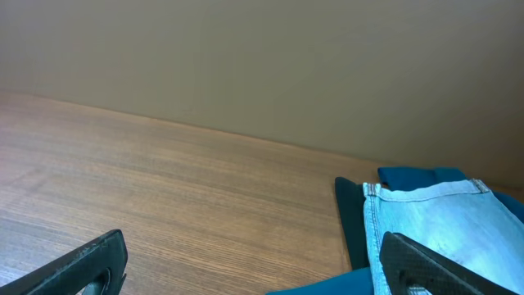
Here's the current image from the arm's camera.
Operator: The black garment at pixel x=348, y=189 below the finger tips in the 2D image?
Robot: No.
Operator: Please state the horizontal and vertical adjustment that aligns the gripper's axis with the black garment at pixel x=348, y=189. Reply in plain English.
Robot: In the gripper's own frame, pointing the fingers straight at the black garment at pixel x=348, y=189 calls for a shift of 6.0 inches to the right and 7.5 inches down.
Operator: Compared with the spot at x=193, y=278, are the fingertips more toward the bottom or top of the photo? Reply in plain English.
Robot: The fingertips are closer to the top edge than the spot at x=193, y=278.
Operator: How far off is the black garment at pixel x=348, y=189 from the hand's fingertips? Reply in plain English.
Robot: The straight-line distance between the gripper tips and the black garment at pixel x=348, y=189 is 15.8 inches.
